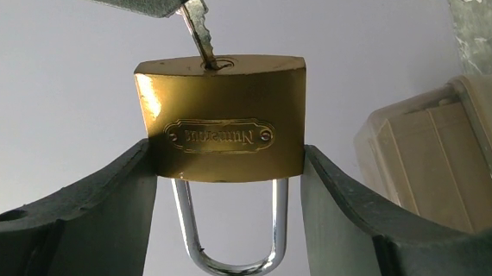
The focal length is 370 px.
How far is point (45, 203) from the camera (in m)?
0.082
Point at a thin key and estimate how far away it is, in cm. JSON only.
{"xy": [194, 9], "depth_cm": 11.1}
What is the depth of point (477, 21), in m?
0.534
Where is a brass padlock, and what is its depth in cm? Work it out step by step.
Position in the image: (223, 115)
Opposite edges: (143, 118), (304, 118)
Span in the image = 304 − 143 = 161 px
Actual span ≈ 5.6 cm
Depth = focal length × actual span / span in the image = 370 × 5.6 / 161 = 12.9 cm
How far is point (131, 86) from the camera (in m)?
0.628
